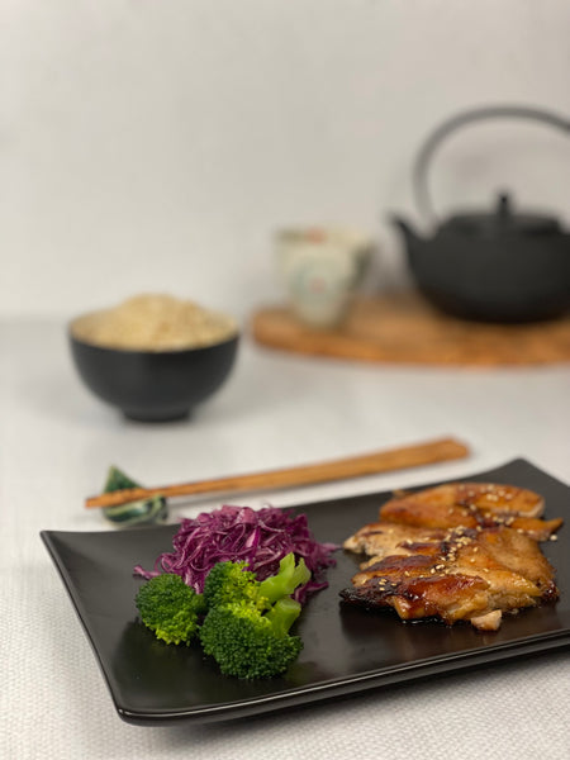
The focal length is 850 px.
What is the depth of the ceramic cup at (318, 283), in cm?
68.8
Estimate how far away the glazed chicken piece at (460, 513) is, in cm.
38.6
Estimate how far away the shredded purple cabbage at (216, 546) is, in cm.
33.7
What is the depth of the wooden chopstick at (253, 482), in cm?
45.8
